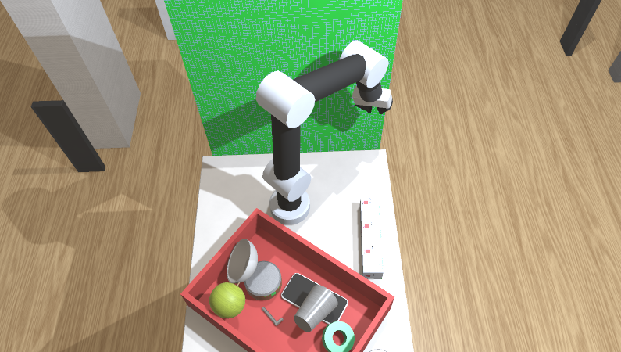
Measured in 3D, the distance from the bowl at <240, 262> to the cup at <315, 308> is 22 centimetres.
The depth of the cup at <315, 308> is 107 centimetres.
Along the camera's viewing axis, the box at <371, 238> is 120 centimetres out.
